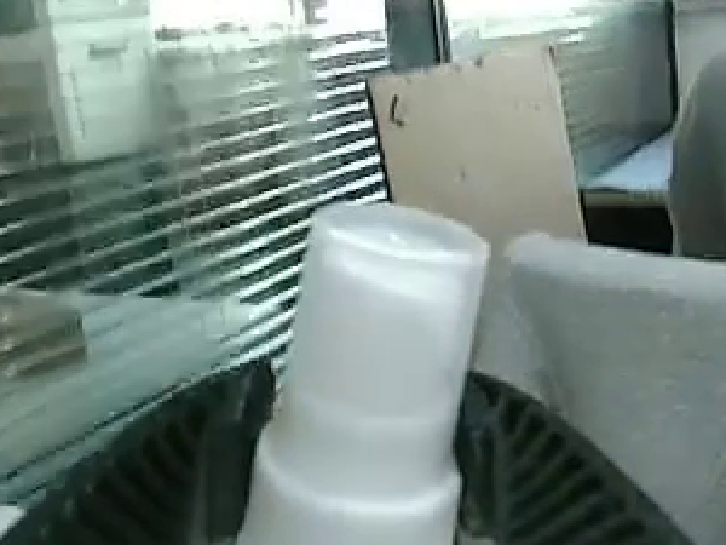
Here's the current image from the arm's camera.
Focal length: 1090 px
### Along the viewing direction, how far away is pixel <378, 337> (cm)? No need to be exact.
Pixel <378, 337> sits about 12 cm away.

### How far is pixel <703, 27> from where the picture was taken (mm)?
That's 2012 mm.

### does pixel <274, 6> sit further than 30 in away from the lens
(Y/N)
Y.

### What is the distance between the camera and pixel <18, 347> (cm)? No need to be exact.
Somewhere near 89 cm.

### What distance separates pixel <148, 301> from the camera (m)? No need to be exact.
The camera is 1.01 m from pixel <148, 301>.

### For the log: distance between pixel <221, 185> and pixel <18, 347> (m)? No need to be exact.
~0.27 m

